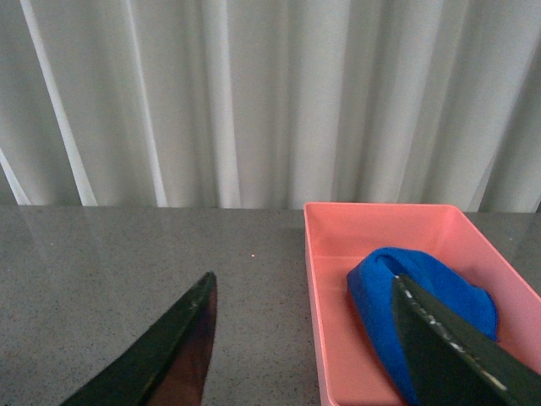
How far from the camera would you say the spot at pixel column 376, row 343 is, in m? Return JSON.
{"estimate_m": 0.384}
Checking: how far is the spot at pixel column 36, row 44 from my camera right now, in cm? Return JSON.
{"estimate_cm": 54.9}
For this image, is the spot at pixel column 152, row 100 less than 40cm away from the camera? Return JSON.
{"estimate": false}
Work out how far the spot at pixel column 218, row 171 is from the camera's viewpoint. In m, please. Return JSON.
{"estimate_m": 0.696}
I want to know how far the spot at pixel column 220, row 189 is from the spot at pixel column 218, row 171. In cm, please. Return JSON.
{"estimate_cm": 4.2}
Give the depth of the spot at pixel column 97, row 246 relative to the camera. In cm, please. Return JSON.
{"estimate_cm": 60.5}
